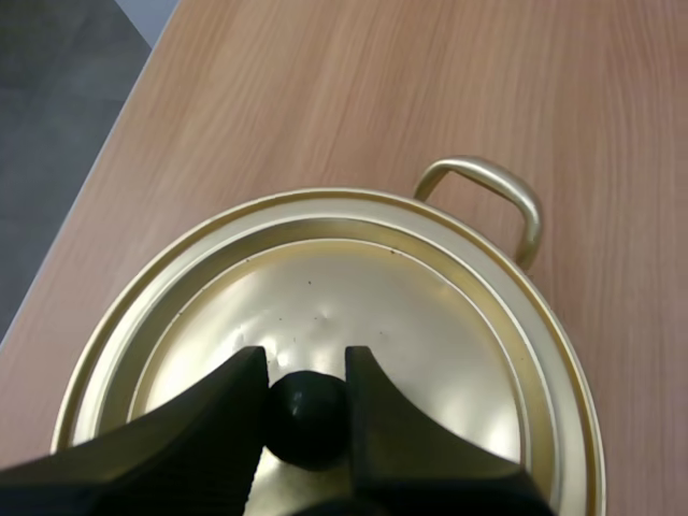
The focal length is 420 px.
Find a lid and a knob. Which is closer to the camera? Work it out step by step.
Lid: at (355, 312), depth ~ 15.8 cm
Knob: at (306, 417), depth ~ 11.4 cm
Compare the depths: 11.4 < 15.8
Closer to the camera: knob
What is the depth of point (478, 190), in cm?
24.7
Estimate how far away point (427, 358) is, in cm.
14.8
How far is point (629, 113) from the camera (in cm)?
25.1
